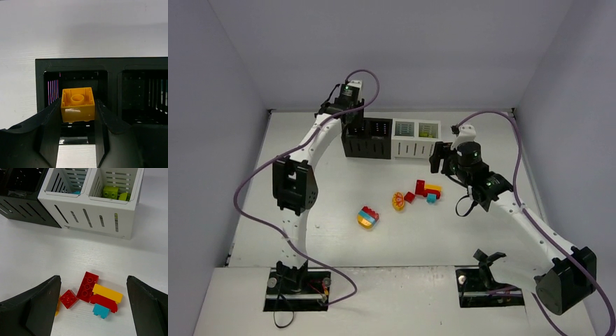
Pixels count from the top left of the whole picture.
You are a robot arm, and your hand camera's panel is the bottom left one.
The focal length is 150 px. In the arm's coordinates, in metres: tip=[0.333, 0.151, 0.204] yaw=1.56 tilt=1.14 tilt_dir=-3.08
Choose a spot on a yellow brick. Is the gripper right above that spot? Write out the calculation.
Yellow brick: pixel (107, 293)
Going straight down, the gripper lands at: (108, 290)
Offset right in the picture ≈ -0.003 m
Offset up in the picture ≈ -0.008 m
Picture right, in the arm's axes = (cos(yaw), sin(yaw)) = (cos(1.56), sin(1.56)) = (0.011, 1.000)
Picture up, in the arm's axes = (-sin(yaw), cos(yaw)) = (-1.000, 0.011)
Move = offset right * picture right + offset up * picture up = -0.003 * (0.011, 1.000) + (-0.008) * (-1.000, 0.011) = (0.008, -0.003) m
Goal = tip + move = (0.333, 0.151) + (0.008, -0.003) = (0.341, 0.148) m
Length of the move = sqrt(0.008^2 + (-0.003)^2) = 0.009 m
Lined up (within 0.02 m)? 0.009 < 0.02, so yes
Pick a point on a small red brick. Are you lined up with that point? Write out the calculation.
Small red brick: pixel (68, 299)
Going straight down, the gripper lands at: (108, 290)
Offset right in the picture ≈ -0.093 m
Offset up in the picture ≈ -0.018 m
Picture right, in the arm's axes = (cos(yaw), sin(yaw)) = (cos(1.56), sin(1.56)) = (0.011, 1.000)
Picture up, in the arm's axes = (-sin(yaw), cos(yaw)) = (-1.000, 0.011)
Move = offset right * picture right + offset up * picture up = -0.093 * (0.011, 1.000) + (-0.018) * (-1.000, 0.011) = (0.017, -0.093) m
Goal = tip + move = (0.333, 0.151) + (0.017, -0.093) = (0.350, 0.058) m
Length of the move = sqrt(0.017^2 + (-0.093)^2) = 0.095 m
Lined up (within 0.02 m)? 0.095 >= 0.02, so no
